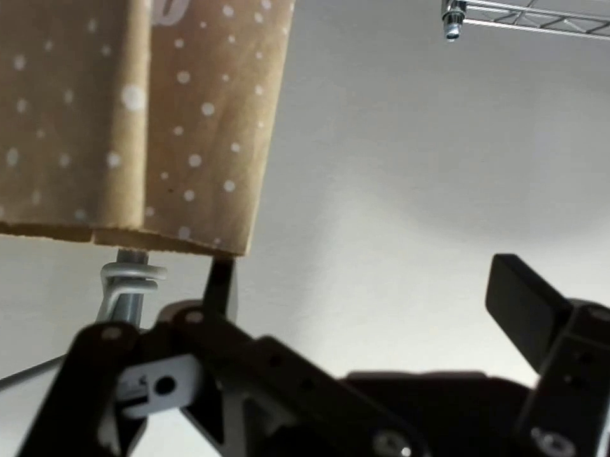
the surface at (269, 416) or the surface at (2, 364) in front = the surface at (269, 416)
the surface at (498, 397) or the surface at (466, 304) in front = the surface at (498, 397)
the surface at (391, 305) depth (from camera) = 646 mm
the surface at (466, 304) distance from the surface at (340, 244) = 204 mm
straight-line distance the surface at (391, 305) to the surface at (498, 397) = 563 mm
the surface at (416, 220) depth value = 674 mm
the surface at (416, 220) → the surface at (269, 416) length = 612 mm
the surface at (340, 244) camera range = 637 mm
